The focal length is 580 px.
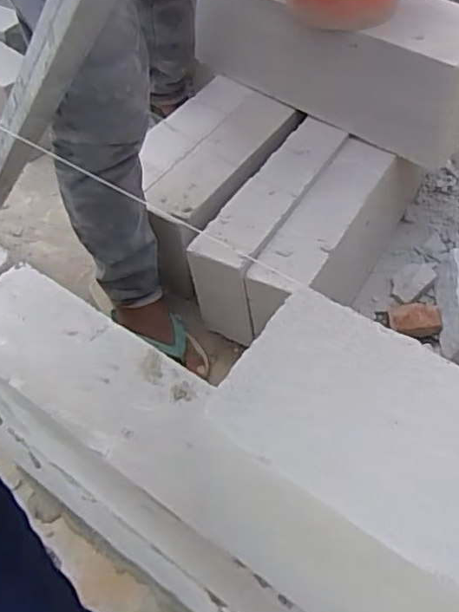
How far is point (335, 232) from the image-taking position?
0.891 m

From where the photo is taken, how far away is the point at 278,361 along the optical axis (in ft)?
0.993

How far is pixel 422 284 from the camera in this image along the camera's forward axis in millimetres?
1047

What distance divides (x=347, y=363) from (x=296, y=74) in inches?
33.35

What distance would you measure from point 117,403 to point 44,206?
80.1cm

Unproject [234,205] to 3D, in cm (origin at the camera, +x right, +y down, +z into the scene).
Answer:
(0.9, -16.5, 93.4)

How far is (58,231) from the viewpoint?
1166 millimetres

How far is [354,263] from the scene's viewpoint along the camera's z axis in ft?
3.022

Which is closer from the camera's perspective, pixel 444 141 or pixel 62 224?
pixel 444 141

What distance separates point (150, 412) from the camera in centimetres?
50.7

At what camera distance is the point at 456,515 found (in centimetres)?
25.4

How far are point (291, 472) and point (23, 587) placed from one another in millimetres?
153

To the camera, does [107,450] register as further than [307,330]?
Yes

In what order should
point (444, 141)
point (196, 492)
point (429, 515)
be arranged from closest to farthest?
point (429, 515), point (196, 492), point (444, 141)

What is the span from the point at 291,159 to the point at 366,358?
2.489 feet

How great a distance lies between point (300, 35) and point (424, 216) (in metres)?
0.451

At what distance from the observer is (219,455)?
47.2cm

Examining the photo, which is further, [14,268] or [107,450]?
[14,268]

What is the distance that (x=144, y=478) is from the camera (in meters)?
0.474

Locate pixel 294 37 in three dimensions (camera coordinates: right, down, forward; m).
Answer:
(0.116, -0.482, 0.984)

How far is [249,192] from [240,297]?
185 millimetres

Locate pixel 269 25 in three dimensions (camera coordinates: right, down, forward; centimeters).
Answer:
(7.3, -51.6, 100.8)

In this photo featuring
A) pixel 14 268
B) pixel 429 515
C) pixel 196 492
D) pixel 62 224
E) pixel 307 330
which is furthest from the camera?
pixel 62 224
